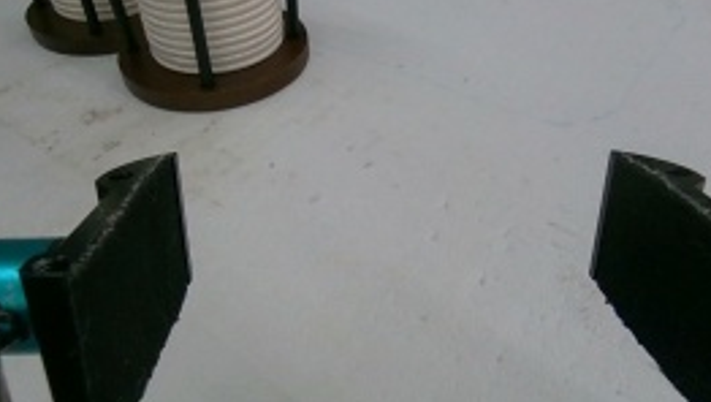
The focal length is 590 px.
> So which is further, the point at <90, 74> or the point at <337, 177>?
The point at <90, 74>
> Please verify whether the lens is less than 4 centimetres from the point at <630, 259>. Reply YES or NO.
NO
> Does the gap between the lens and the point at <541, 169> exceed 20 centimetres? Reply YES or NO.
YES
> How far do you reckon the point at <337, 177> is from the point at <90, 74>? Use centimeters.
17.5 centimetres
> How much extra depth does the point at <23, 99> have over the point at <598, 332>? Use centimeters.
12.1 centimetres
